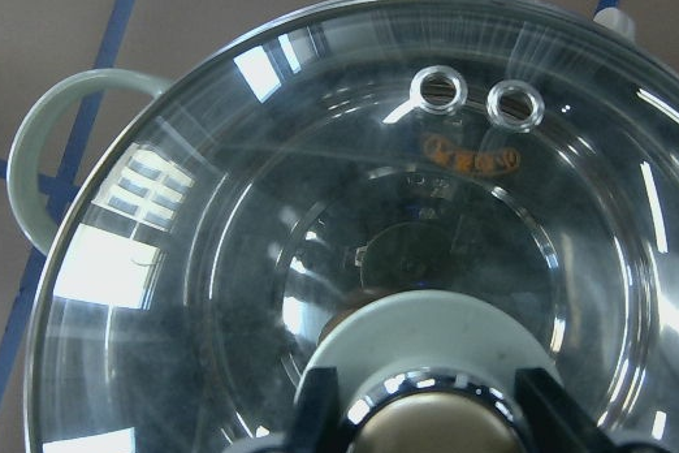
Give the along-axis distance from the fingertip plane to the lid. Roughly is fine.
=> 80 mm
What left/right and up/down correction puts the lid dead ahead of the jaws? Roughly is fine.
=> 26 mm to the right, then 64 mm up
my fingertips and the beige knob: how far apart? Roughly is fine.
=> 39 mm
